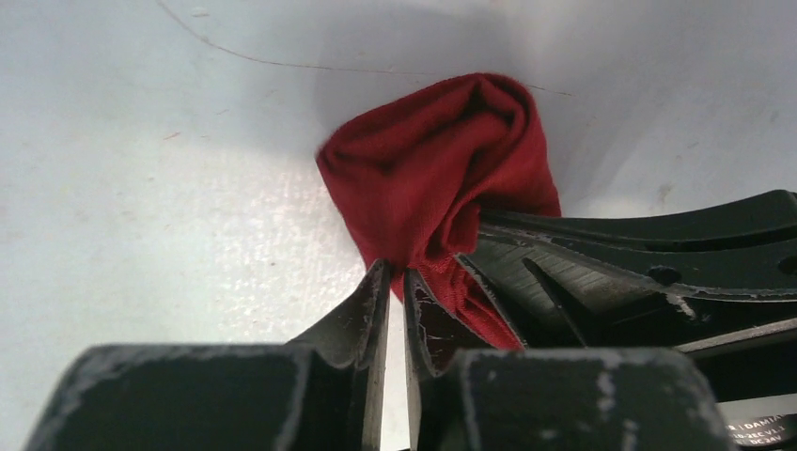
Question: Should you shift left or right to be lined up with the dark red napkin seen at (438,157)?
Answer: Should be right.

Question: Does the TCP fall short of the dark red napkin seen at (438,157) after 5.5cm along its heading? Return a boolean.
Answer: false

